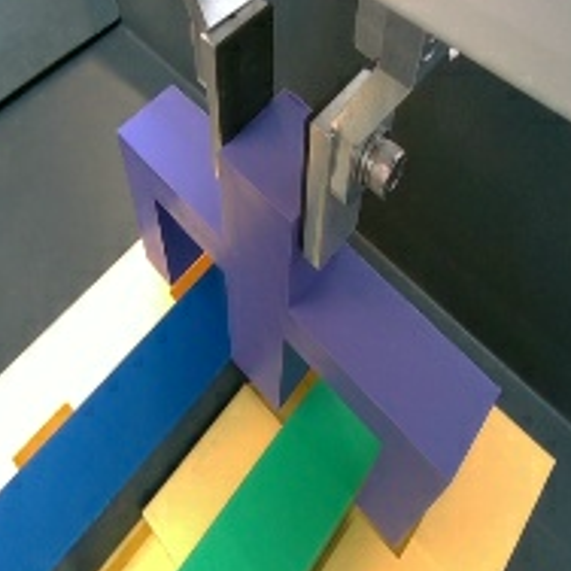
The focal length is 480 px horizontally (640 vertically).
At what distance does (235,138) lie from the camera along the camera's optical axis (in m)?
0.153

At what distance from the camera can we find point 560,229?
10.32 inches

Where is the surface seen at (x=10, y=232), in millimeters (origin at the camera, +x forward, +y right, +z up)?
(352, -213, 31)

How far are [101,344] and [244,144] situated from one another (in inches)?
5.74

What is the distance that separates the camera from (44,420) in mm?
233

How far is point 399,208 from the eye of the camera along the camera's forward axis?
334 mm

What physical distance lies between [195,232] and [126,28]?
35.1 centimetres

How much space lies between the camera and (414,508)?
0.562 ft

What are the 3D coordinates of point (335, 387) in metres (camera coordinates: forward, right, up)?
(0.170, 0.018, -0.027)

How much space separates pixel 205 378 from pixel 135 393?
0.105ft

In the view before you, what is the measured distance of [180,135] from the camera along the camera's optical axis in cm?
20.0

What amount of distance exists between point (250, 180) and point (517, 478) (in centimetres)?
17.4

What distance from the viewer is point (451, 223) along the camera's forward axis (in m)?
0.308

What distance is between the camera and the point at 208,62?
5.32 inches

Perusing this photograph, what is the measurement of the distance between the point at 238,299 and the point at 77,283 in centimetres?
19.2

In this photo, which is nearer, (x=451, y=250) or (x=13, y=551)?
(x=13, y=551)

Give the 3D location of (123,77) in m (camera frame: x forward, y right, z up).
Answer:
(0.435, -0.152, 0.146)

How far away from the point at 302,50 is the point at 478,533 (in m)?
0.252

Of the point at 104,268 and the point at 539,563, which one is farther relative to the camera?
the point at 104,268

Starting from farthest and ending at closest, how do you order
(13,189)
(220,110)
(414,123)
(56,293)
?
1. (13,189)
2. (56,293)
3. (414,123)
4. (220,110)

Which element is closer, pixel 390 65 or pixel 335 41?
pixel 390 65

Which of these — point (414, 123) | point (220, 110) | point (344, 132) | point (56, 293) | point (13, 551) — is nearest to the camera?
point (344, 132)

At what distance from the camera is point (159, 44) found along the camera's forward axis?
438mm
